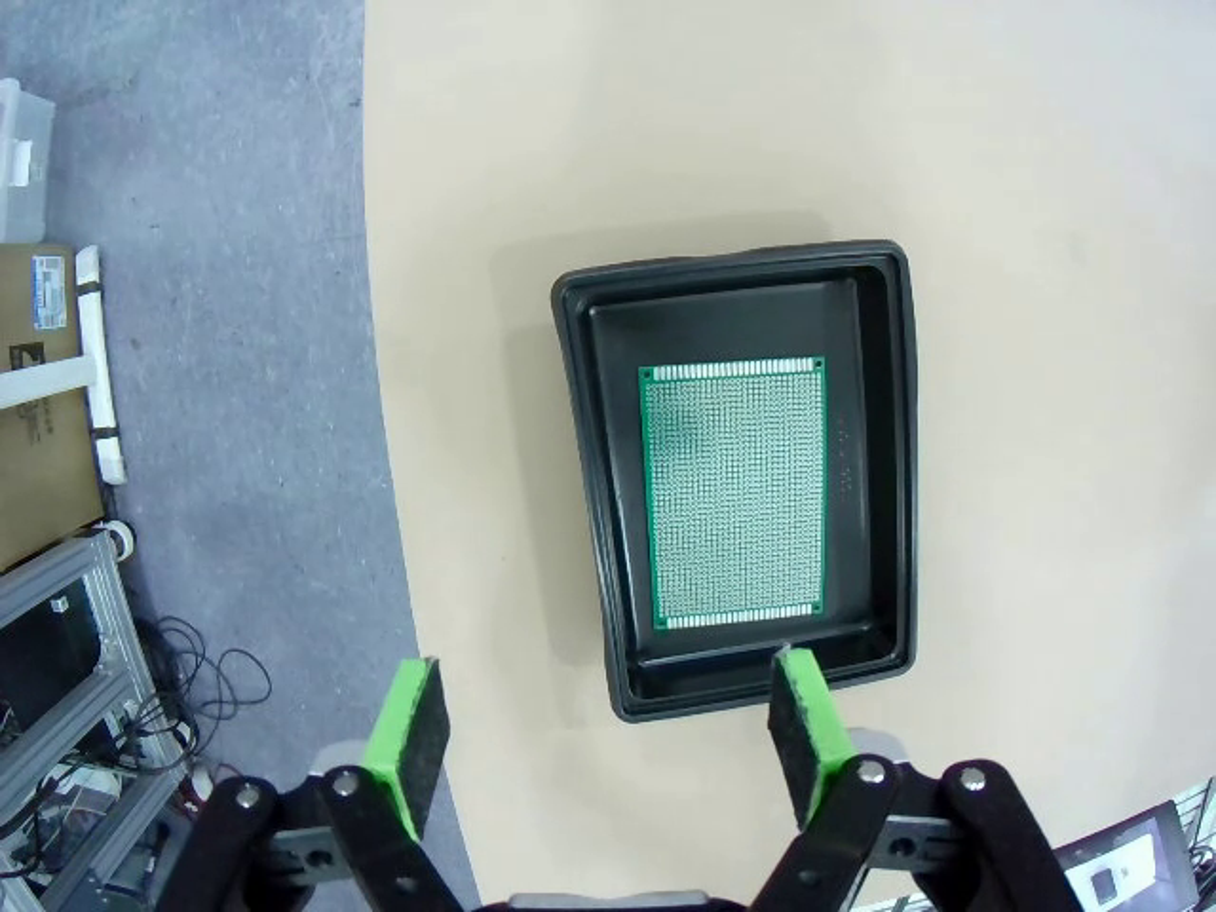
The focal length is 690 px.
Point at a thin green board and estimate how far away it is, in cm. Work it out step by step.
Position in the image: (732, 428)
Edge pixels: (646, 498), (826, 487)
Apparent span = sqrt((826 - 646)^2 + (498 - 487)^2) = 180 px
Actual span ≈ 8.0 cm
Depth = focal length * actual span / apparent span = 690 * 8.0 / 180 = 30.7 cm
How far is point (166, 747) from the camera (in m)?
1.182
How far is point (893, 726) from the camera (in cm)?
32.9
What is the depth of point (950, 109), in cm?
25.2
